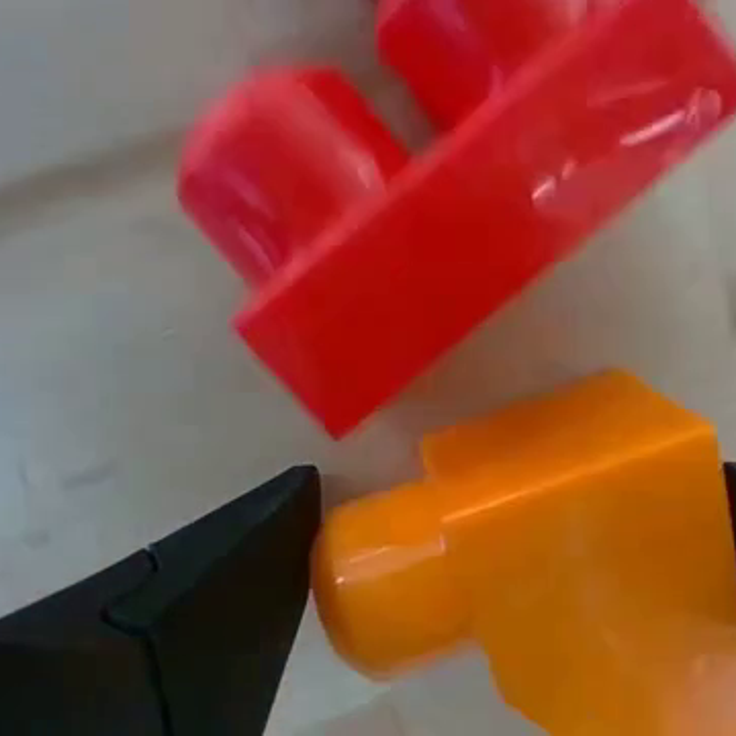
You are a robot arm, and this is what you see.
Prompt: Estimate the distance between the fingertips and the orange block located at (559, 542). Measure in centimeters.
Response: 2.3 cm

